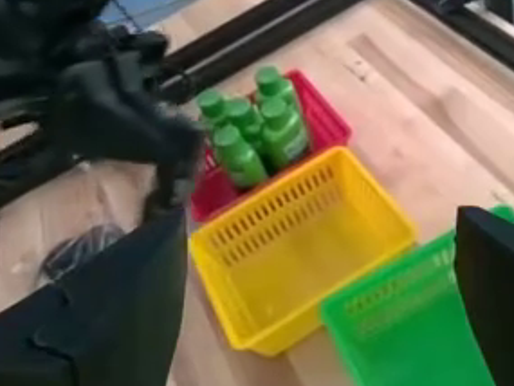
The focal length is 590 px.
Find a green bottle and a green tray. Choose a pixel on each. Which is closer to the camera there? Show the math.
Green bottle: pixel (237, 156), depth ≈ 48.1 cm
Green tray: pixel (394, 316), depth ≈ 43.2 cm
Compare the depths: 43.2 < 48.1
Closer: green tray
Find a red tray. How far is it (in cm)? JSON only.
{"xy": [338, 134], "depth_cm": 52.2}
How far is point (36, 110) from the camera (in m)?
0.33
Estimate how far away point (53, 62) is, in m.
0.33
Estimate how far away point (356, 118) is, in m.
0.59
